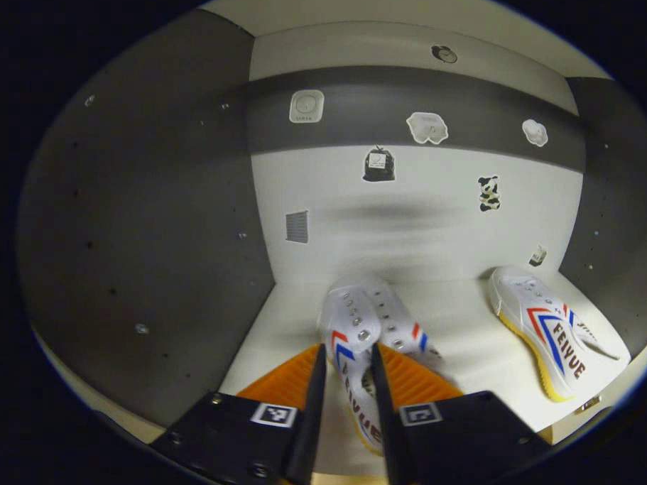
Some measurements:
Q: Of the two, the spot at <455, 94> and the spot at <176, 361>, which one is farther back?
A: spot at <455, 94>
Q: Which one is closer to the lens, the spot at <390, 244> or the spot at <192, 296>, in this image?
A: spot at <192, 296>
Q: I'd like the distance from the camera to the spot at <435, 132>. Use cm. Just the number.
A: 18.1
